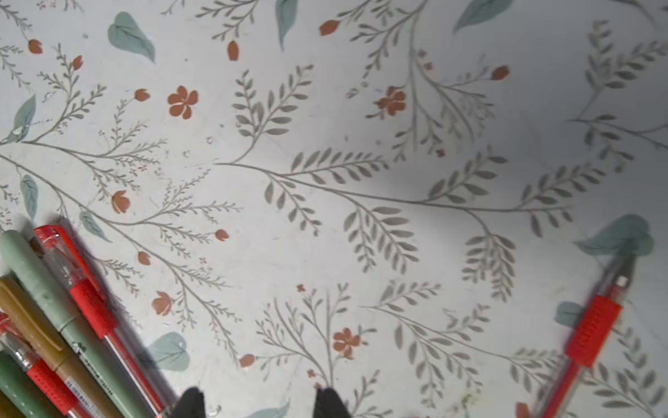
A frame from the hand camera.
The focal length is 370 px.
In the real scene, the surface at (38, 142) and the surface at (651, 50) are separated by 31 cm, point to point.
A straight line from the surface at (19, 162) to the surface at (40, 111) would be 3 cm long.
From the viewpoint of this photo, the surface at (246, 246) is 19 cm away.
